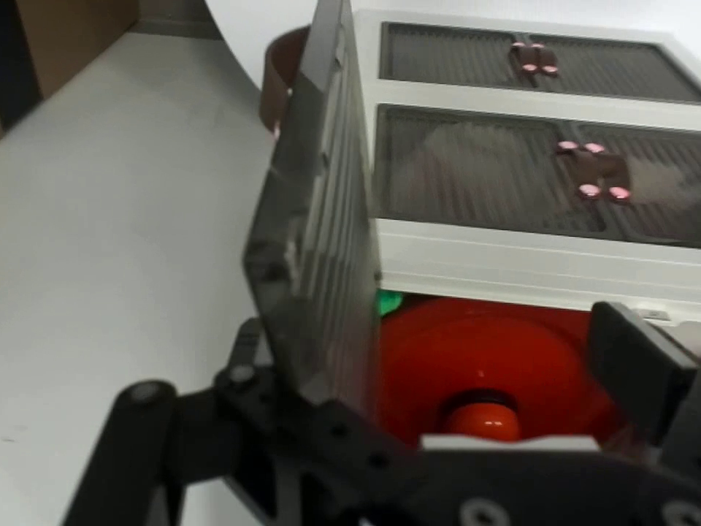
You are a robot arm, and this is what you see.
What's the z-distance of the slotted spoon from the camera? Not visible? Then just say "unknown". unknown
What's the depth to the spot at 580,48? 733 mm
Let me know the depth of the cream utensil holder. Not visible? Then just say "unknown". unknown
